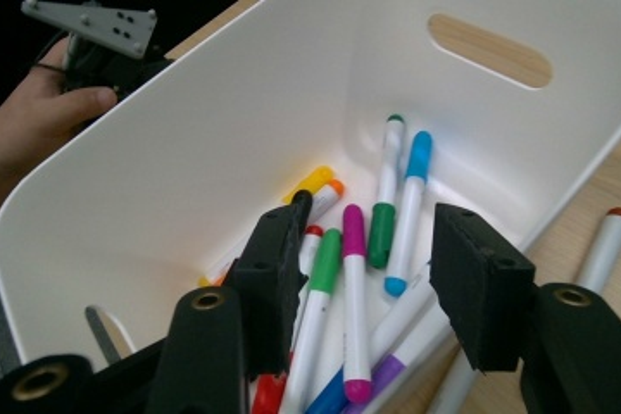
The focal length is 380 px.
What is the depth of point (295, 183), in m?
0.304
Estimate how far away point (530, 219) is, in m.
0.255
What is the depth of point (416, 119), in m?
0.294
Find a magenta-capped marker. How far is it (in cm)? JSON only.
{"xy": [354, 221], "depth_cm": 26.7}
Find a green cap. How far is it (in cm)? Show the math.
Position in the image: (325, 268)
Edge pixels: (319, 291), (336, 229)
Size in the image = √((336 - 319)² + (291 - 229)²) = 64 px
Physical size ≈ 4.5 cm
Distance from the camera = focal length · physical size / size in the image = 380 · 4.5 / 64 = 26.7 cm
